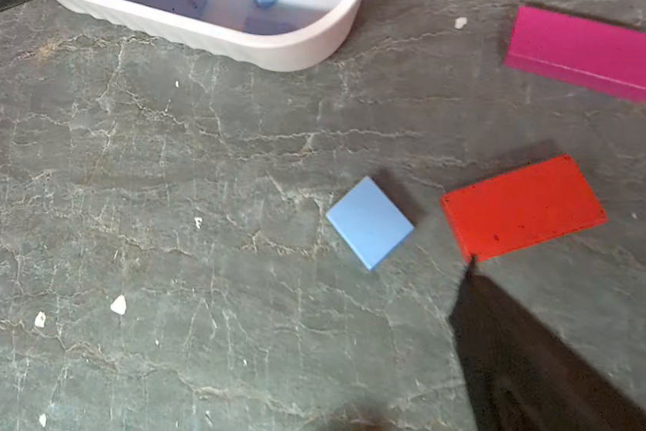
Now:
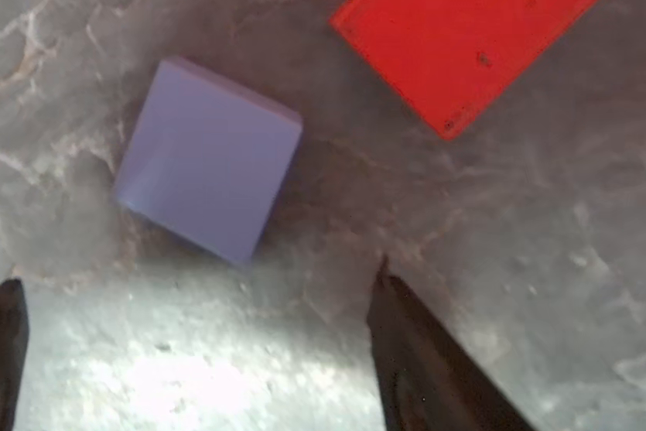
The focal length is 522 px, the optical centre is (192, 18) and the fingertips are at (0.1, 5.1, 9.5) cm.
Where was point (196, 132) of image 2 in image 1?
[372, 209]
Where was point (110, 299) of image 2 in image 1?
[296, 265]
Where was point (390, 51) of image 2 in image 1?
[459, 216]
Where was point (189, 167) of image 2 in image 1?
[363, 221]
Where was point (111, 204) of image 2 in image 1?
[314, 225]
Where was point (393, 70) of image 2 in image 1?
[458, 224]
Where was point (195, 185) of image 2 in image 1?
[362, 229]
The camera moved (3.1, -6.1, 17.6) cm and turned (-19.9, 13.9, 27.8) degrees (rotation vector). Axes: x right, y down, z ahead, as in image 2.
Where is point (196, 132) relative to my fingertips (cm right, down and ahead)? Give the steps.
Match in image 1: (372, 209)
Lens distortion: small, but non-square pixels can throw off triangulation
Depth by eye ≈ 10.3 cm
Right of the camera ≈ 0.1 cm
Down from the camera ≈ 2.1 cm
From the fingertips = (right, down, depth) - fingertips = (0.1, 2.1, 10.3) - (0.1, 5.1, 9.5) = (0.0, -3.0, 0.8) cm
Would the fingertips close on that exact spot? no
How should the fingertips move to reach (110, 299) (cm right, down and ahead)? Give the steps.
Match in image 1: (296, 265)
Lens distortion: small
Without the rotation = (296, 265) rotated by (19.9, -13.9, -27.8) degrees = (219, 30)
Disparity in y = 30 - 299 = -269 px
Pixels from centre = 30 - 18 = 12 px
Depth = (focal length * move down - pixels from centre * move ahead) / disparity = (522 * (-6.1) - 12 * 17.6) / (-269) = (-3184.2 - 211.2) / (-269) = -3395.4 / (-269) = 12.6 cm
Right of the camera ≈ -2.0 cm
Down from the camera ≈ 6.3 cm
From the fingertips = (right, down, depth) - fingertips = (-2.0, 6.3, 12.6) - (0.1, 5.1, 9.5) = (-2.1, 1.2, 3.1) cm
Would the fingertips close on that exact spot? no
